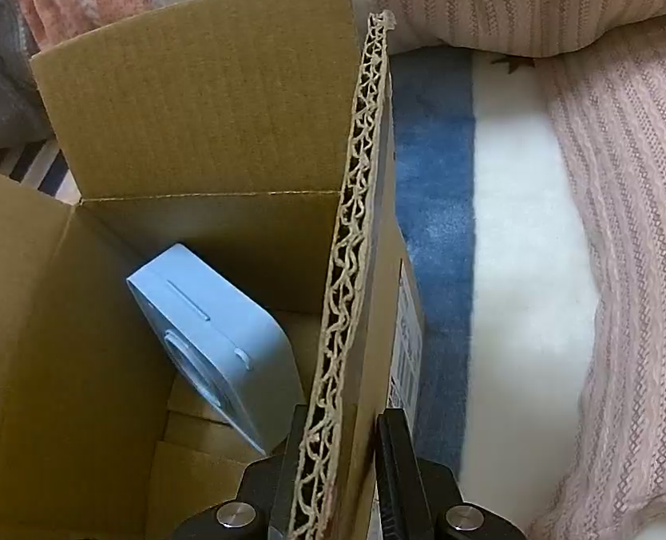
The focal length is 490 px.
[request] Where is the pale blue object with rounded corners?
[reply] Inside the open box
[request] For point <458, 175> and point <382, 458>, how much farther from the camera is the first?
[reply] 183 millimetres
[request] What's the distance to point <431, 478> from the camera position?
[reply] 88 millimetres
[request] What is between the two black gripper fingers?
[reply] The side wall of the box
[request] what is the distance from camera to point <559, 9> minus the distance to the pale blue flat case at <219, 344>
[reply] 43 millimetres
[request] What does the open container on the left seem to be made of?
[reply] It seems to be made of brown corrugated cardboard.
